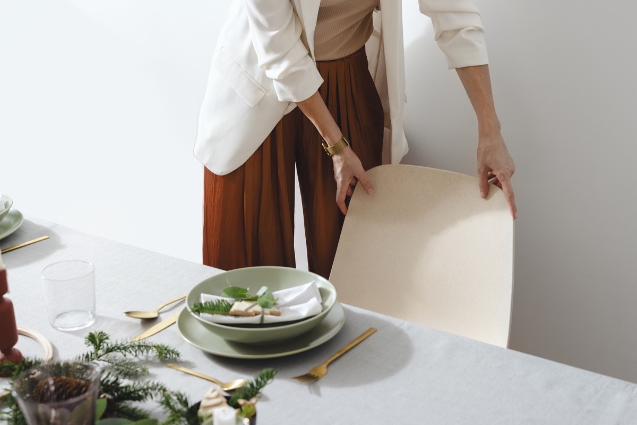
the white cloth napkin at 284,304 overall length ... 0.18 m
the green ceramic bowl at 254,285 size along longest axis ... 0.24 m
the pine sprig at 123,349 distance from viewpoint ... 1.56 m
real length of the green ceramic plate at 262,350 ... 0.23 m
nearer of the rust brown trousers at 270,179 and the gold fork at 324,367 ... The gold fork
